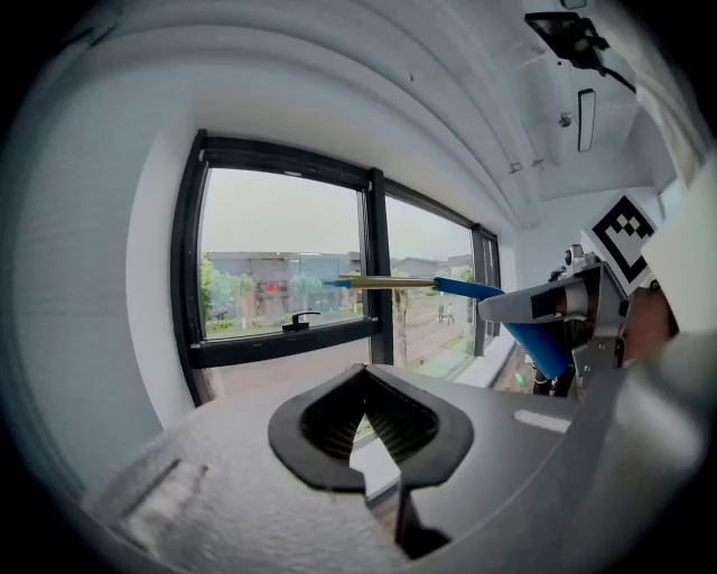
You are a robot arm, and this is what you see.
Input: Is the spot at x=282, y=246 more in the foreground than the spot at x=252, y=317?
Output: No
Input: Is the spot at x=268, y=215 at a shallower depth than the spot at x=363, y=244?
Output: Yes
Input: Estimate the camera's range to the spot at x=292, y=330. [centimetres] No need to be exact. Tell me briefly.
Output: That's 69 centimeters.
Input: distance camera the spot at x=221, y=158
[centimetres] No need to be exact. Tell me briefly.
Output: The spot at x=221, y=158 sits about 51 centimeters away.
